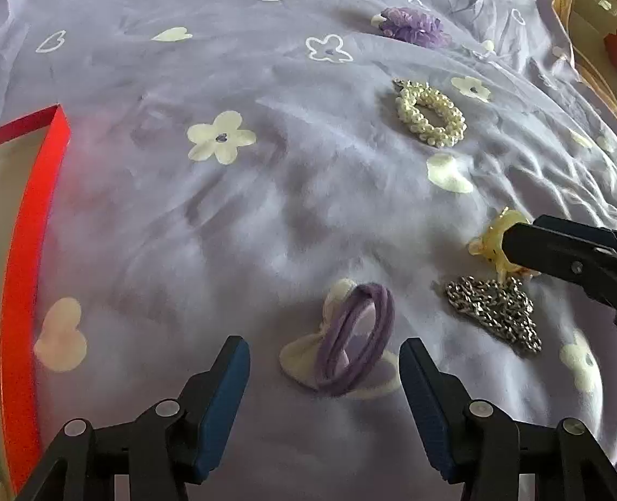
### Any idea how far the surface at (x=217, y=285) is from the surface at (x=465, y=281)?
0.128 m

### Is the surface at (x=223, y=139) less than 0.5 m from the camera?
Yes

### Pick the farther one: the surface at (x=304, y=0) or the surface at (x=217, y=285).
The surface at (x=304, y=0)

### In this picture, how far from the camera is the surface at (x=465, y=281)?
0.166 m

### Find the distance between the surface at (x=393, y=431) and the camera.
0.118 m

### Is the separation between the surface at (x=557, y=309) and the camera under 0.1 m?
No

